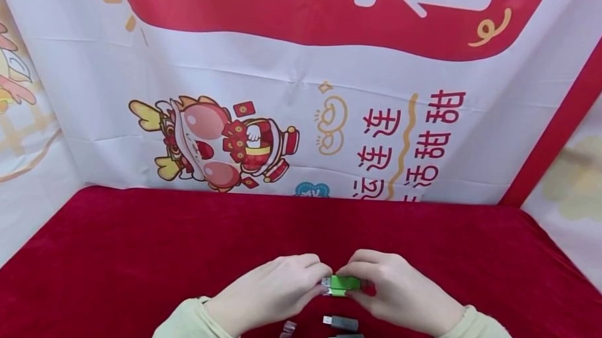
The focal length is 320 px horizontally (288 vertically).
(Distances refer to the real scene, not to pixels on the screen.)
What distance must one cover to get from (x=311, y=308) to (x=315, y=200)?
0.298 metres

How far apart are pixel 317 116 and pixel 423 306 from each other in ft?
1.411

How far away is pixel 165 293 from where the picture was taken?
48.4 cm

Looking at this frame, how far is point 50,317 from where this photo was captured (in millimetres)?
438

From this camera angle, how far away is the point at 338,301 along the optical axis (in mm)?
493

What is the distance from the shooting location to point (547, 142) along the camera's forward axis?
2.246ft

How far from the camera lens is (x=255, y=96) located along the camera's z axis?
605 mm

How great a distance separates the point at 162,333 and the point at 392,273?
24.3cm

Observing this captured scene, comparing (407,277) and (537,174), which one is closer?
(407,277)

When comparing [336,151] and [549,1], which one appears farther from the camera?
[336,151]

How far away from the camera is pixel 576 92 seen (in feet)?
2.030

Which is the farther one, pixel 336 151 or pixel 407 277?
pixel 336 151

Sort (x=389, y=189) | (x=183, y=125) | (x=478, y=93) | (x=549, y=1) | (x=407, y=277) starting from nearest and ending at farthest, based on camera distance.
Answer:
1. (x=407, y=277)
2. (x=549, y=1)
3. (x=478, y=93)
4. (x=183, y=125)
5. (x=389, y=189)

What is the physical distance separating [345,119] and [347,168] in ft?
0.406

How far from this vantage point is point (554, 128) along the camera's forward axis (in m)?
0.663

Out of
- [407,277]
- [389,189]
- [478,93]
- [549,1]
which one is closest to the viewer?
[407,277]

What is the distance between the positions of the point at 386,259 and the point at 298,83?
0.383m

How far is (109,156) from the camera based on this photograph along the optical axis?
27.15 inches

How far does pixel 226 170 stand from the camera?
0.688 meters

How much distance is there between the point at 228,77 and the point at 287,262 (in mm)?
398

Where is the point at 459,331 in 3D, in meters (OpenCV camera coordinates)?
(0.156, 0.178, 0.309)

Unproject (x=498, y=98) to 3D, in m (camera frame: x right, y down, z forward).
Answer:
(0.354, -0.140, 0.597)

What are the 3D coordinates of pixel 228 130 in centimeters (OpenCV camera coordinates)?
(-14.3, -8.4, 63.1)
